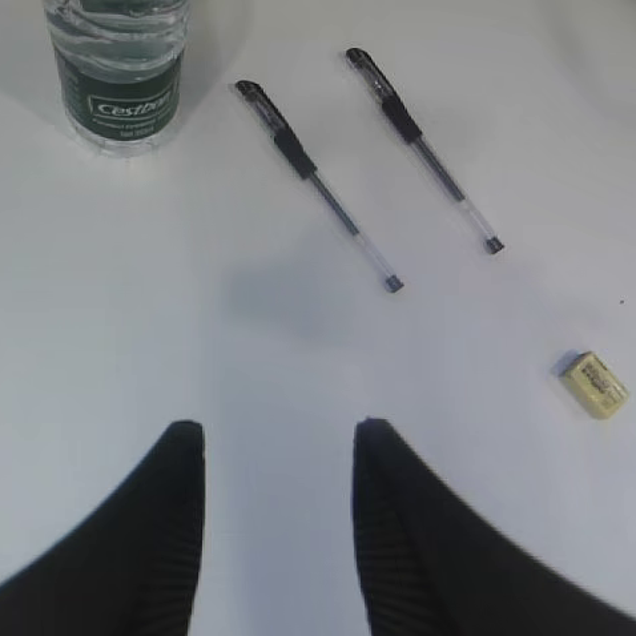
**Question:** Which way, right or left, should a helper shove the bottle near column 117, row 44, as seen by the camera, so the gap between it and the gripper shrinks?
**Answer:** Right

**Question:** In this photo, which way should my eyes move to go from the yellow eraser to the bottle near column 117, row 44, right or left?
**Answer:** Left

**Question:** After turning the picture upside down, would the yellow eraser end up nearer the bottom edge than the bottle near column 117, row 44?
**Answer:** No

